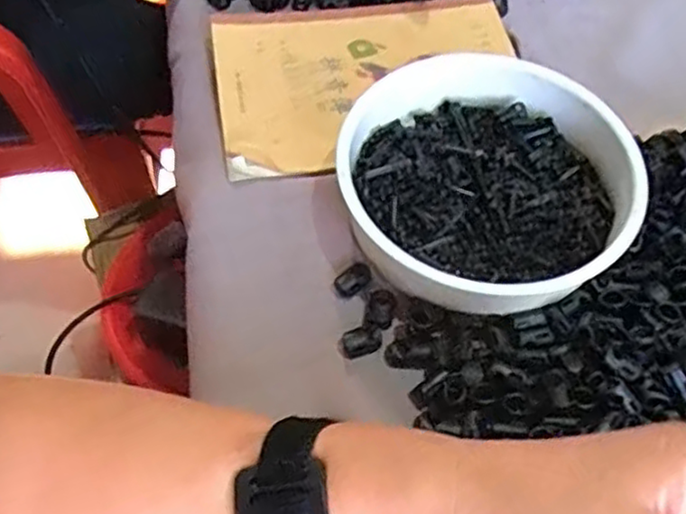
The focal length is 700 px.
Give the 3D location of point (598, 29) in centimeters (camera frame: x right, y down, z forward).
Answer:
(18.5, -16.5, 50.5)

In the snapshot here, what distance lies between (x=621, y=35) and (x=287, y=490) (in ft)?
1.344

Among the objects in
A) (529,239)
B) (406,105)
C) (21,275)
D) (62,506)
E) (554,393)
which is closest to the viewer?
(62,506)

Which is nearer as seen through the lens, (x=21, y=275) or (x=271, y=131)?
(x=271, y=131)

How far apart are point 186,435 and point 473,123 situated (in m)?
0.254

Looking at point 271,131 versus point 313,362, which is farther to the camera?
point 271,131

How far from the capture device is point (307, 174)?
42.8cm

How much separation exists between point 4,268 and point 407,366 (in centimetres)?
84.1

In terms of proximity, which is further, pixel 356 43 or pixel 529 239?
pixel 356 43

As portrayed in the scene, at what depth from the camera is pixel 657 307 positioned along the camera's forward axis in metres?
0.360

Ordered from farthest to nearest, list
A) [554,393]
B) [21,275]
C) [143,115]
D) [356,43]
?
[21,275]
[143,115]
[356,43]
[554,393]

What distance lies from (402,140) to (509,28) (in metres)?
0.167

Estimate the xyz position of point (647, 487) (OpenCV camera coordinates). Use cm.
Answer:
(10.1, 7.6, 23.0)

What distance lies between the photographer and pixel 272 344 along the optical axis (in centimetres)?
36.7

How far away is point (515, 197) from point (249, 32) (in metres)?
0.226

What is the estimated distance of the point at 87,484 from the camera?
271 mm

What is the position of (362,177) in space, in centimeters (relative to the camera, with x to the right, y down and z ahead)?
(1.1, -4.5, 39.6)

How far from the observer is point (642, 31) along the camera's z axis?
507 mm

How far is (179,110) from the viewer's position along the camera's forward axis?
1.577ft

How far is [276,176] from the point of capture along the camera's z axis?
1.397 feet

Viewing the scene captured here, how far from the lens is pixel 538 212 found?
386 mm

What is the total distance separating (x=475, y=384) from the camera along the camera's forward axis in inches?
13.32

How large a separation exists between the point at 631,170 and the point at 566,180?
0.037m
